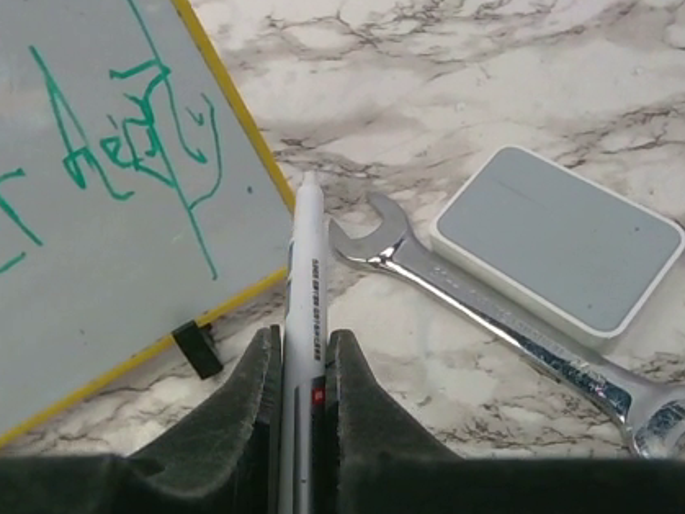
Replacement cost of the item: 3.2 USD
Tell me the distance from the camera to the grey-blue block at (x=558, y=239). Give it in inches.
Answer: About 11.9 in
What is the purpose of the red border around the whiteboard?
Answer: The border is yellow, not red.
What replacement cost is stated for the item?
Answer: 3.2 USD
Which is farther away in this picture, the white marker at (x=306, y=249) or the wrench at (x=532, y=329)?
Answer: The wrench
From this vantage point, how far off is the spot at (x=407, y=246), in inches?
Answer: About 13.3 in
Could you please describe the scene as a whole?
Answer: A dark gripper holds a white, pen-like object over a marble-patterned surface. A yellow-edged whiteboard with green writing lies on the left, while a shiny metal wrench and a grey block with white sides rest on the right.
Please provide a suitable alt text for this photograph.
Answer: A dark gripper holds a white pen-like object above a marbled surface with a whiteboard, a wrench and a grey block.
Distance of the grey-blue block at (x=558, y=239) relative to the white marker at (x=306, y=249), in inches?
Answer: About 7.1 in
